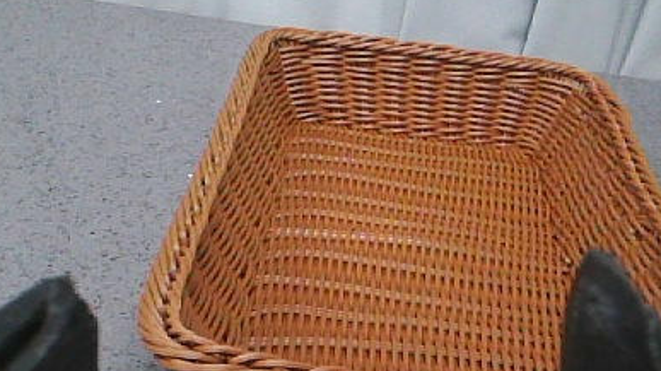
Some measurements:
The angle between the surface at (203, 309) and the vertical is 22 deg.
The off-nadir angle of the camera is 59 deg.
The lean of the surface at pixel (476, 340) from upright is 89 deg.
